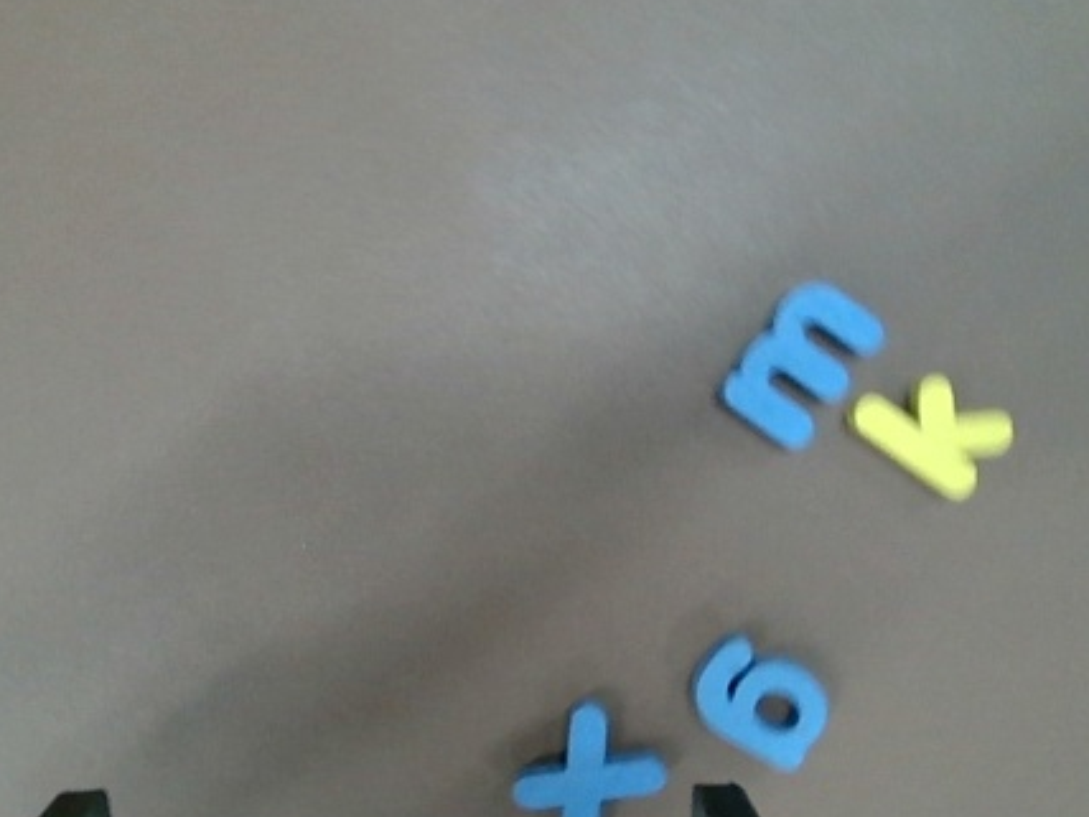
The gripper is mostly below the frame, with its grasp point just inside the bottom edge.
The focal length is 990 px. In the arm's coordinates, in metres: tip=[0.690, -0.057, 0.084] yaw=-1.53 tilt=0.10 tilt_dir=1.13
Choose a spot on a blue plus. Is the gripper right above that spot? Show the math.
Blue plus: pixel (596, 780)
Where the gripper would land: (451, 653)
Offset right in the image ≈ 0.036 m
Offset up in the image ≈ -0.030 m
Image right, in the arm's axes = (cos(yaw), sin(yaw)) = (cos(-1.53), sin(-1.53)) = (0.041, -0.999)
Image up, in the arm's axes = (-sin(yaw), cos(yaw)) = (0.999, 0.041)
Move = offset right × image right + offset up × image up = 0.036 × (0.041, -0.999) + (-0.030) × (0.999, 0.041) = (-0.028, -0.037) m
Target = tip + move = (0.690, -0.057) + (-0.028, -0.037) = (0.662, -0.094) m
Distance to move = √((-0.028)² + (-0.037)²) = 0.046 m
Lined up (within 0.02 m)? 0.046 ≥ 0.02, so no
